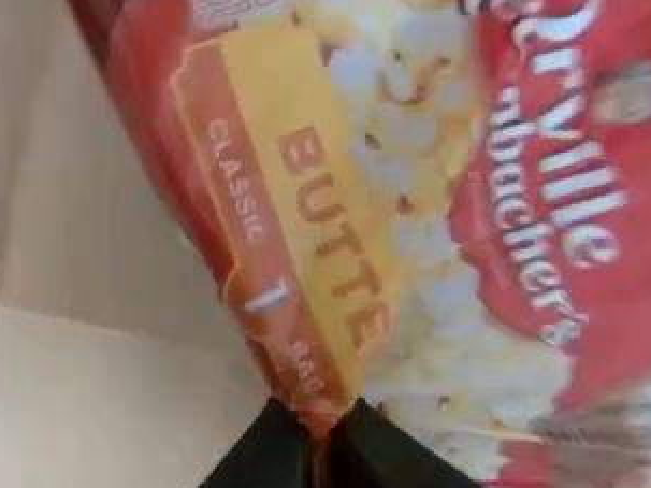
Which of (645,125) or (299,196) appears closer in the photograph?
(299,196)

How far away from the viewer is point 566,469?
13.6 cm

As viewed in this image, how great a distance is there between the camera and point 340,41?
0.333 feet

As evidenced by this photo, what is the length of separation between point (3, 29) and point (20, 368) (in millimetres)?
64

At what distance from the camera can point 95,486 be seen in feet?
0.456

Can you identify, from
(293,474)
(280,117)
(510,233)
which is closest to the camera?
(293,474)

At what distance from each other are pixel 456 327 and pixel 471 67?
4.3cm

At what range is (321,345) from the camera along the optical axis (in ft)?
0.316

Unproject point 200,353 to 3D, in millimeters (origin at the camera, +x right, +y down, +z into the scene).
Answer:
(-26, 23, 140)

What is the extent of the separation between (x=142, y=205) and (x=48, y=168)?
19 millimetres

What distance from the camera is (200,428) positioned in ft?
0.467

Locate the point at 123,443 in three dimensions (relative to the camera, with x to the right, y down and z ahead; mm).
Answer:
(-42, 42, 139)

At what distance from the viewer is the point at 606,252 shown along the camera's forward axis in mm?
131

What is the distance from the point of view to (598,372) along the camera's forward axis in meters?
0.135

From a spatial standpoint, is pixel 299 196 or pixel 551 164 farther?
pixel 551 164

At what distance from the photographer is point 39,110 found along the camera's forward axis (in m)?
0.125

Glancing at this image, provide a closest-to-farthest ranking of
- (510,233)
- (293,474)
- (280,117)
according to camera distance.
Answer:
(293,474), (280,117), (510,233)

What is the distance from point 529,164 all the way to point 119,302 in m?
0.080

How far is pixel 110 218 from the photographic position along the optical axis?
0.430 ft

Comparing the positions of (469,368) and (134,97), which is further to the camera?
(469,368)

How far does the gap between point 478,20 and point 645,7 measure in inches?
1.40

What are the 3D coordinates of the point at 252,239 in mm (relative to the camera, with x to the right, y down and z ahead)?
(-10, 0, 94)
